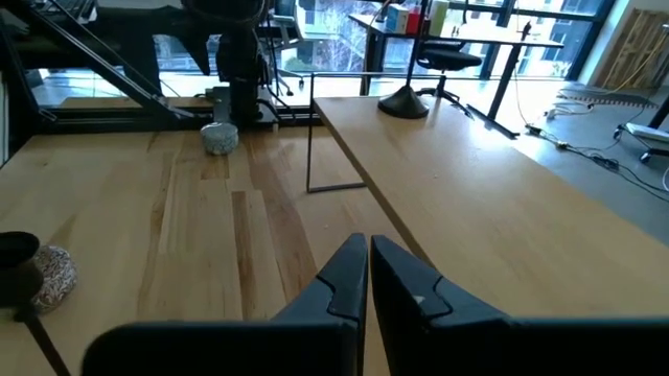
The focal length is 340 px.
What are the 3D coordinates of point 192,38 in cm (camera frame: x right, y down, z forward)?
(-20.3, -20.6, 46.0)

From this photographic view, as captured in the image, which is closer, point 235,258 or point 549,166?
point 235,258

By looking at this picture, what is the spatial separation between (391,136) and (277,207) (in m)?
0.206

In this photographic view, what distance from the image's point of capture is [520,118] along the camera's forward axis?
3505 millimetres

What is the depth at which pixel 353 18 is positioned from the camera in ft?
9.088

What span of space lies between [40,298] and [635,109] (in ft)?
18.508

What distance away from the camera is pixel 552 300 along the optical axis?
206 mm

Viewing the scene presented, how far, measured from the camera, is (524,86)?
14.501ft

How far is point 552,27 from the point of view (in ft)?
14.402

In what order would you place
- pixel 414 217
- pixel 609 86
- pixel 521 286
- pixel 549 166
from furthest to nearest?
pixel 609 86 → pixel 549 166 → pixel 414 217 → pixel 521 286

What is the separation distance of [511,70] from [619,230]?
3.257 meters

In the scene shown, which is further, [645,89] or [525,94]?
[645,89]

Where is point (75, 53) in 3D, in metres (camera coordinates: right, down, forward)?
(-0.435, -0.221, 0.549)

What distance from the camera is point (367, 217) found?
501 mm

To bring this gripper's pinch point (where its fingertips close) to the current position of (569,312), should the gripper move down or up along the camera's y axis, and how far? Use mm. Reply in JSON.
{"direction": "down", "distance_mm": 55}

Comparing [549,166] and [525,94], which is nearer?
[549,166]

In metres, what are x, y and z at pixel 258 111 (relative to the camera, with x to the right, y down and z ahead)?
(-0.171, -0.160, 0.699)

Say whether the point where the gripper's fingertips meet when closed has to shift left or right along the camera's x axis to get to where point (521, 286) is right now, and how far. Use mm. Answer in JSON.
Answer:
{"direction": "right", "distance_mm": 103}

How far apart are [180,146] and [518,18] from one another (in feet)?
14.781

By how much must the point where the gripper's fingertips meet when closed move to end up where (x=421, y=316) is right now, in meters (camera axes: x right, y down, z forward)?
(0.004, 0.004, -0.049)

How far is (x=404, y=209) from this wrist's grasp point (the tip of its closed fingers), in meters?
0.168

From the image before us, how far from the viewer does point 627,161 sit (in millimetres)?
2956

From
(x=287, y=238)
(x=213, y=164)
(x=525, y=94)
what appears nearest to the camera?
(x=287, y=238)

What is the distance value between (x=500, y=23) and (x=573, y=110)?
129.4 centimetres

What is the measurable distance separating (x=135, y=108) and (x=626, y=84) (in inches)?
240.91

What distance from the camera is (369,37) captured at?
2.683 meters

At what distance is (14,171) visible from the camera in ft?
1.632
